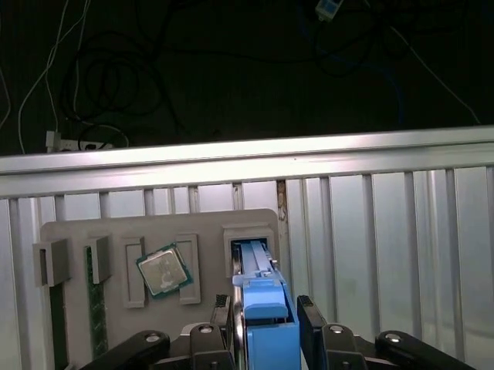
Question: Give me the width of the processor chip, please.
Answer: Looks like 3.6 cm.

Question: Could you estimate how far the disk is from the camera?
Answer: Somewhere near 12.0 cm.

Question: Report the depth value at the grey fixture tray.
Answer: About 26.0 cm from the camera.

